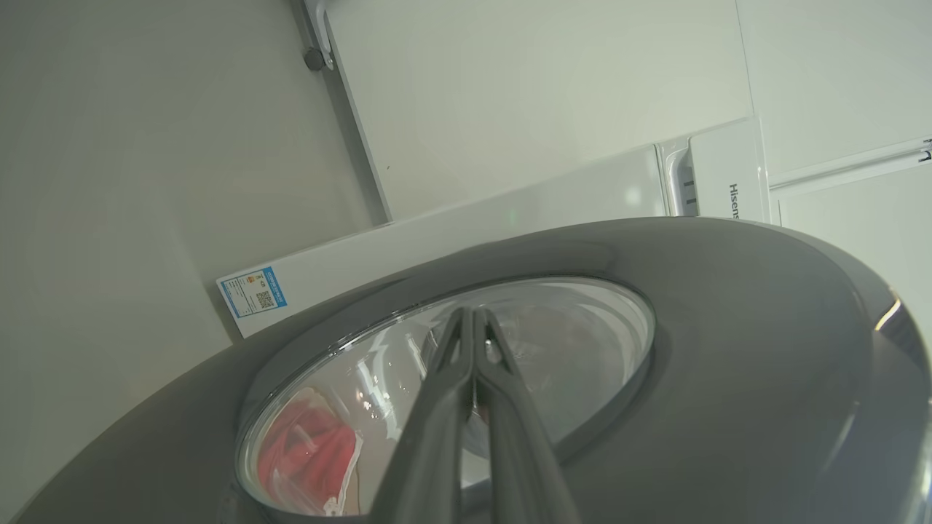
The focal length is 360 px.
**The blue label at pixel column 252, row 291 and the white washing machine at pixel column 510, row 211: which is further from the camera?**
The blue label

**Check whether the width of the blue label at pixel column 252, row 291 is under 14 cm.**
Yes

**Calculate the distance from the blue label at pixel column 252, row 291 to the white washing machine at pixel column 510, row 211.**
42.5 cm

